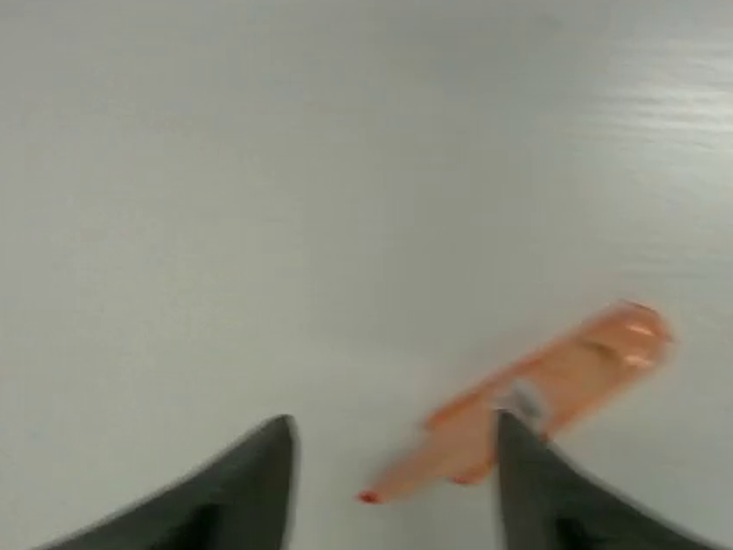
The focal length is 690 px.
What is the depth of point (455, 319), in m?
0.236
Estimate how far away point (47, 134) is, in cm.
28.1
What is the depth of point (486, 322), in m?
0.233
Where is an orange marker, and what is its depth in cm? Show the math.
Location: (556, 385)
Endpoints: (366, 502), (661, 318)
Size in the image = √((661 − 366)² + (502 − 318)²) = 348 px
True size ≈ 11.9 cm
Depth = focal length × true size / size in the image = 690 × 11.9 / 348 = 23.6 cm
